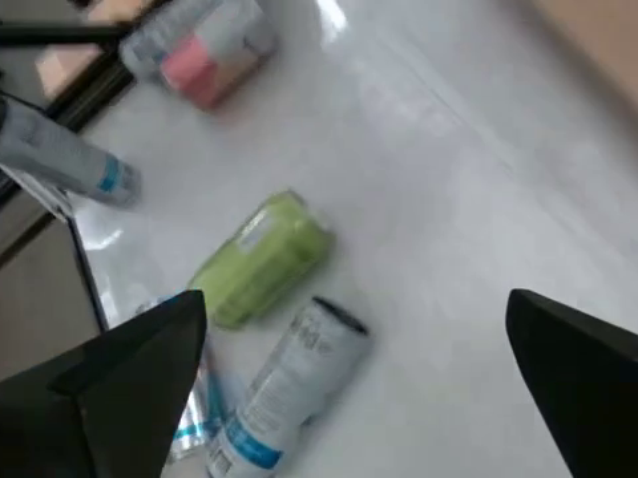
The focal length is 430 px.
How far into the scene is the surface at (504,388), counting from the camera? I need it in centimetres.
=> ~30.8 cm
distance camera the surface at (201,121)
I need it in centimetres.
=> ~49.3 cm
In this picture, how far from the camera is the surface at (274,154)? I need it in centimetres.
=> ~43.9 cm
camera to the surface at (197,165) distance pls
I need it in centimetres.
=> ~48.0 cm
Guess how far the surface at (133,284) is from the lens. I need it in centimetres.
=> ~47.9 cm
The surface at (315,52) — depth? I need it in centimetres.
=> ~44.8 cm
